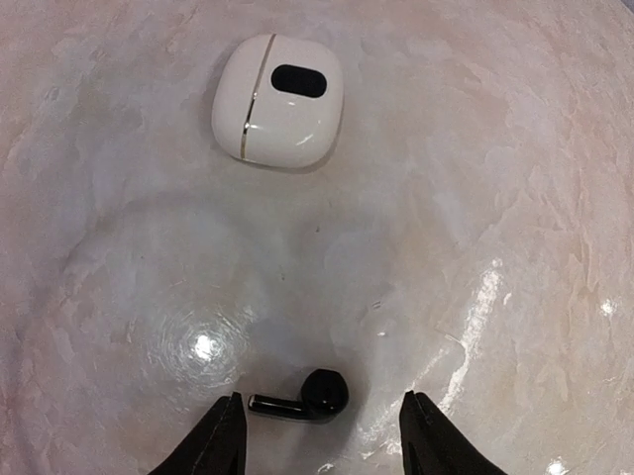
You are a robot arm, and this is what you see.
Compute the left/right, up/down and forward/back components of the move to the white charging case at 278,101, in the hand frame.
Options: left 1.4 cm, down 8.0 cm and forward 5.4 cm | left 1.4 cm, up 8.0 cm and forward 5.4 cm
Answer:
left 1.4 cm, up 8.0 cm and forward 5.4 cm
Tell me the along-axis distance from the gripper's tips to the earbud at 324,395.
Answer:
0.9 cm
